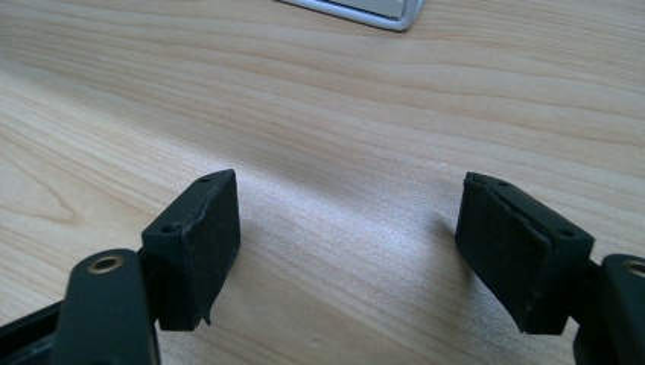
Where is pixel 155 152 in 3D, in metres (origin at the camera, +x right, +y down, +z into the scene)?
(-0.061, -0.011, 0.120)

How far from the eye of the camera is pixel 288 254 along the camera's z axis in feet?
0.34

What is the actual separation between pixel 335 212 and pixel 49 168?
0.10 meters

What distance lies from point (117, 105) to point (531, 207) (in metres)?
0.14

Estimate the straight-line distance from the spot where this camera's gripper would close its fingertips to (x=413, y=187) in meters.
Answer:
0.02

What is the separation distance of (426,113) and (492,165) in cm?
3.1

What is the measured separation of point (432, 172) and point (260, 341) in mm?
78

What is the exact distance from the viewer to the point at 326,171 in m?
0.12

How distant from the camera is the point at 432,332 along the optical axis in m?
0.09

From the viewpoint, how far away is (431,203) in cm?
11.1

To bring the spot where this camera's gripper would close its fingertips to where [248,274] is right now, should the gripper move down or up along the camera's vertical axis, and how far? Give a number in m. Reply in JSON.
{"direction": "down", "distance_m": 0.021}

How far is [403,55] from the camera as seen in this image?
0.14 metres

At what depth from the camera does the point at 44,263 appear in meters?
0.10

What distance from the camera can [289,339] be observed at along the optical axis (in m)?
0.09

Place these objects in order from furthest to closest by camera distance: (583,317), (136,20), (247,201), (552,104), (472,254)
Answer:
1. (136,20)
2. (552,104)
3. (247,201)
4. (472,254)
5. (583,317)

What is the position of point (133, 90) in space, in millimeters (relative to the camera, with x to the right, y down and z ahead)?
(-77, -37, 134)

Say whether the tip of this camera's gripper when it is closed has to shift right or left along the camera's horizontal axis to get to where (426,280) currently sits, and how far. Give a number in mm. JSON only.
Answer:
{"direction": "right", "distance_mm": 23}

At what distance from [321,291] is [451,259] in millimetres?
41

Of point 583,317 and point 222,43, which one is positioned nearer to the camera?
point 583,317

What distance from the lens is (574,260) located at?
0.06m

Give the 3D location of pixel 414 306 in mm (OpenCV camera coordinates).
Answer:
(27, 36, 96)

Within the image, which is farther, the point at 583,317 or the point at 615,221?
the point at 615,221

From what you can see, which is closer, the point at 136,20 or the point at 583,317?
the point at 583,317

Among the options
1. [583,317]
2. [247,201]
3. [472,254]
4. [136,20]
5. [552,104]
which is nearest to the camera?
[583,317]

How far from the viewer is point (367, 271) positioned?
0.10 meters

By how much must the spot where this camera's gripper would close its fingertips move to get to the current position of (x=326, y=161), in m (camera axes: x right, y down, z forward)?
(-0.007, -0.014, 0.006)

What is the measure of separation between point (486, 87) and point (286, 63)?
0.275 feet
